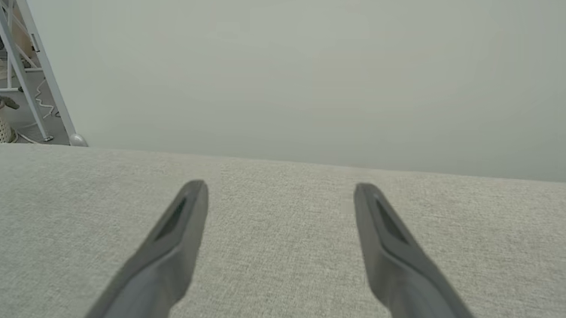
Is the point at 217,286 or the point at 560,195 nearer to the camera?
the point at 217,286

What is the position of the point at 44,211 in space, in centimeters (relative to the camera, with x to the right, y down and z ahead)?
(-20.5, 4.5, 30.6)

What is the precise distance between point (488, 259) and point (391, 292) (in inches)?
7.57

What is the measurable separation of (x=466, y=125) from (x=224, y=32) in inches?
14.45

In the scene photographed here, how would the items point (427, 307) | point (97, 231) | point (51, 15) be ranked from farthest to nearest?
1. point (51, 15)
2. point (97, 231)
3. point (427, 307)

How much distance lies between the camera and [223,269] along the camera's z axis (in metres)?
0.23

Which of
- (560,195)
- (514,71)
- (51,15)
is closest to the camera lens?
(560,195)

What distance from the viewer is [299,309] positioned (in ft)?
0.68

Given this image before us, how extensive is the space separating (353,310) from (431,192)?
0.16 metres

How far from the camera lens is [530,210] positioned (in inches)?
11.32

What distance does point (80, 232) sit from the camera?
27.8 centimetres

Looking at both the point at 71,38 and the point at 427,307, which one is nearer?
the point at 427,307

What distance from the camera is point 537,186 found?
1.094 feet

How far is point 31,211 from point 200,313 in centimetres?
20.2

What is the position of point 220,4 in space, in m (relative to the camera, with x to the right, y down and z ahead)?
(-0.092, -0.225, 0.531)

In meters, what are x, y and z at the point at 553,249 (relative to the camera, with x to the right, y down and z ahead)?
(0.176, 0.059, 0.243)

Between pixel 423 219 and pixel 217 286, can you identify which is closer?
pixel 217 286

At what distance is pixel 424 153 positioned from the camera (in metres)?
0.54

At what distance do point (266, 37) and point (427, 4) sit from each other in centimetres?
21.6

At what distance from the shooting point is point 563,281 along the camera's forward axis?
218 millimetres

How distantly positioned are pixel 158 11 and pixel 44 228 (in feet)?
1.33

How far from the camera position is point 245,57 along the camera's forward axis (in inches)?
22.04

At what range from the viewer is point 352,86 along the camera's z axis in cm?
53.0
